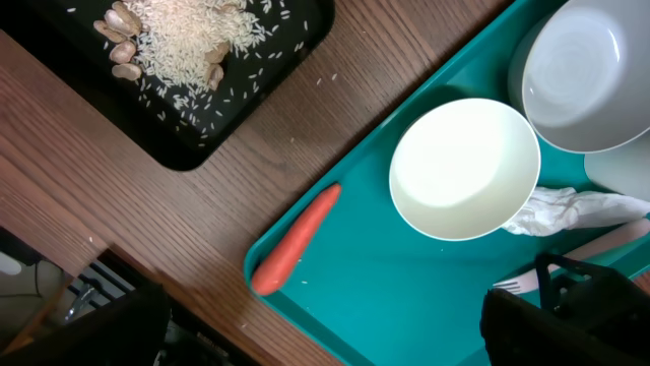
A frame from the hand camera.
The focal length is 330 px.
Between the carrot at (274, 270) and the black tray at (55, 32), which lies closer to the gripper fingers?
Answer:
the carrot
Would the hand remain short of the teal plastic tray at (387, 303) following a 10 cm forward move along its axis? Yes or no?
Answer:
yes
fingers to the white napkin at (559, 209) how far
Answer:
about 30.6 cm
what's the side-to-side gap from the fingers to the smooth white plastic fork at (522, 284)
Answer:
right 21.0 cm
What side-to-side motion aligns the claw with the teal plastic tray at (387, 303)?
Answer:
right 6.9 cm
